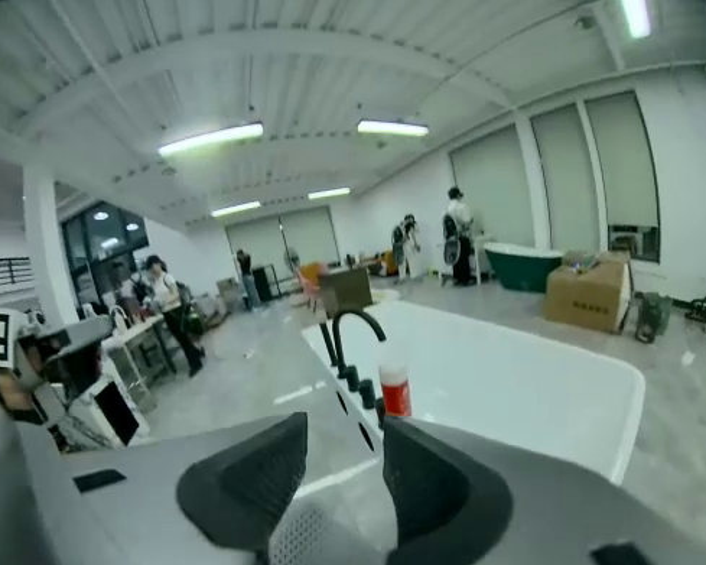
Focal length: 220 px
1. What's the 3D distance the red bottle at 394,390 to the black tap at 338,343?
0.34 m
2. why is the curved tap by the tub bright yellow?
it isn't, the tap is black
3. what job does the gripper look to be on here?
It looks like it's reaching to pick up or place a container at the edge of a tub.
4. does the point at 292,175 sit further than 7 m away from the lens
Nope
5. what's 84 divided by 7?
12
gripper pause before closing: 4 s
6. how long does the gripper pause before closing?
It pauses for 4 s before closing.
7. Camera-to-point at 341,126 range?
3.14 m
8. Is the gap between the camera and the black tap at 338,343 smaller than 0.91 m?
Yep
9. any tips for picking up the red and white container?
grip it gently around the middle, keep it upright
